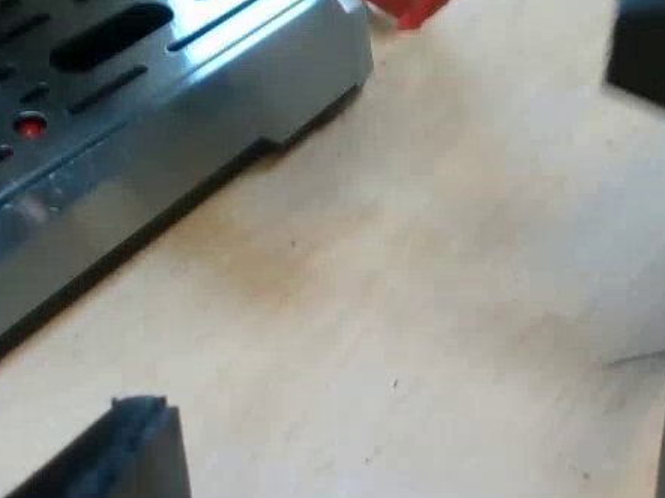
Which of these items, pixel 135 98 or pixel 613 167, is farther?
pixel 613 167

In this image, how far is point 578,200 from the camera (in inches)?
15.87

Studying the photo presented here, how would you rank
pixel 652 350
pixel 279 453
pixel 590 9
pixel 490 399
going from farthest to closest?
pixel 590 9
pixel 652 350
pixel 490 399
pixel 279 453

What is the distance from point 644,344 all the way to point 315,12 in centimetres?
19.0

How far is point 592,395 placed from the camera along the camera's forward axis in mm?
331

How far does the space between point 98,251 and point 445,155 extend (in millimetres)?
169

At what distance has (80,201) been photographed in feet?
0.997

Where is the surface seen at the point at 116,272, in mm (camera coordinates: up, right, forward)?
(-9, -81, 349)

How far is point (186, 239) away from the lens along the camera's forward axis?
0.364 m

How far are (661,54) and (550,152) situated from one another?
25.4cm

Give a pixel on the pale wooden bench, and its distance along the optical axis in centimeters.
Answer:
(508, 215), 39.2 centimeters

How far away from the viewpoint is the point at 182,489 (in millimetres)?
120

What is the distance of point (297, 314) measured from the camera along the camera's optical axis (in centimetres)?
34.4

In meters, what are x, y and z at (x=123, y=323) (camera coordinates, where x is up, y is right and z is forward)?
(-0.027, -0.074, 0.334)

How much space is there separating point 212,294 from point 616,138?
21.5 centimetres

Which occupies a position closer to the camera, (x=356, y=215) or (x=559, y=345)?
(x=559, y=345)

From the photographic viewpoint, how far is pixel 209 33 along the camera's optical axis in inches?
14.20

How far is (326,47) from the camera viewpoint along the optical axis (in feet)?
1.270
